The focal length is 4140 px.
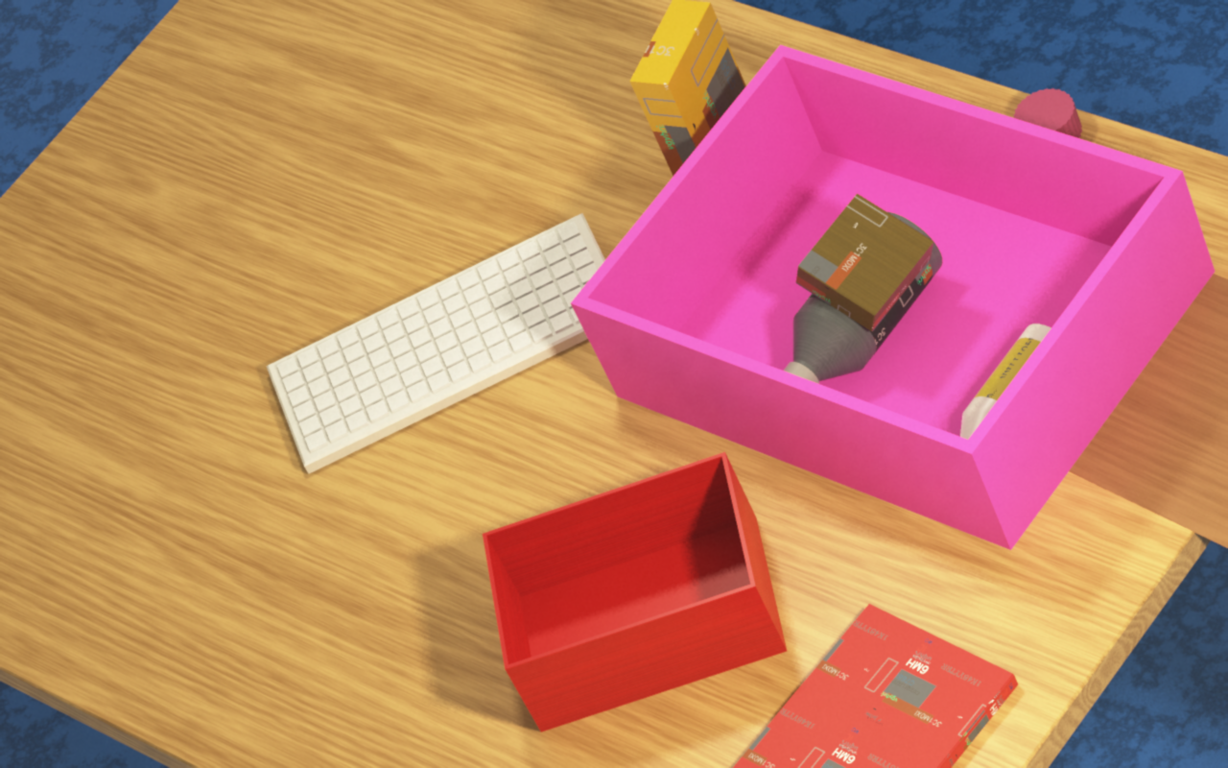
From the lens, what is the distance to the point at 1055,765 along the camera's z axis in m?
3.988

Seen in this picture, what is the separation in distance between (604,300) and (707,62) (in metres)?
0.237

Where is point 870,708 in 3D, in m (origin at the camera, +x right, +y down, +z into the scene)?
(0.192, 0.243, 3.099)

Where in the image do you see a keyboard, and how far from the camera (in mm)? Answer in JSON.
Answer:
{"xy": [436, 345], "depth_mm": 3490}

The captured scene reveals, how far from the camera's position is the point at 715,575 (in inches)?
127.74

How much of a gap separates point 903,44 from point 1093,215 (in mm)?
1403

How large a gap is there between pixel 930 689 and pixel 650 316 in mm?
461

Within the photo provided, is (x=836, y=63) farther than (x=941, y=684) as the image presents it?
Yes

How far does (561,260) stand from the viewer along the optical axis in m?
3.506

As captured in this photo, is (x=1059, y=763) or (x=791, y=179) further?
(x=1059, y=763)

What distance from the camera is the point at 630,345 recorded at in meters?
3.310

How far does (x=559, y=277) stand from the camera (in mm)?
3492

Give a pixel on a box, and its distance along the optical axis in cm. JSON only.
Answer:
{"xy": [864, 262], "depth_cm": 328.0}

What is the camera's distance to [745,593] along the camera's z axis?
3.121m

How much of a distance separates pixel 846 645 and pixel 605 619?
0.698 ft

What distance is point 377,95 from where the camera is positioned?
3738 mm

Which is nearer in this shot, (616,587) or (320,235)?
(616,587)

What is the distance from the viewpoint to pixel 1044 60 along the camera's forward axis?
4604 millimetres

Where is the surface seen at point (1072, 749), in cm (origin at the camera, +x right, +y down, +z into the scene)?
(44.2, 35.3, 399.4)
